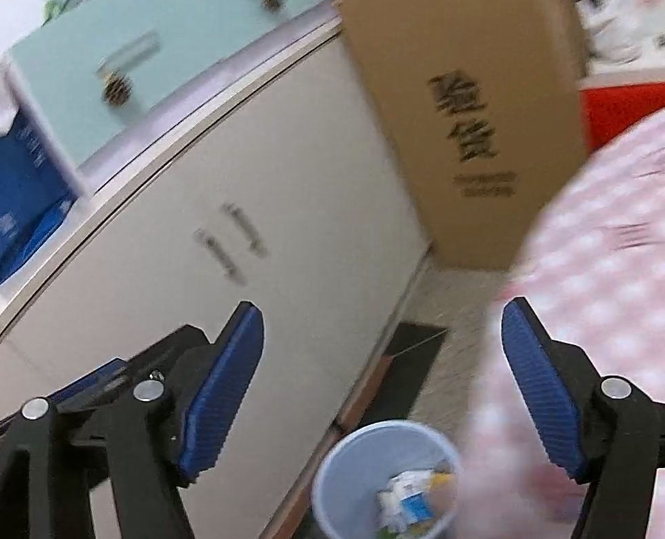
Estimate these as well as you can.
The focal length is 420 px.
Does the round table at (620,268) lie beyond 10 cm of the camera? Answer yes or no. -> Yes
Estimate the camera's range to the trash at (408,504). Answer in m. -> 0.72
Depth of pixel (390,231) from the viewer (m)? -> 1.06
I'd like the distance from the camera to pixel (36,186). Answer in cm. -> 58
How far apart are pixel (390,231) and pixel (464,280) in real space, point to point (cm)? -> 28
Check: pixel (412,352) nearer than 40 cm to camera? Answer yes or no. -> No
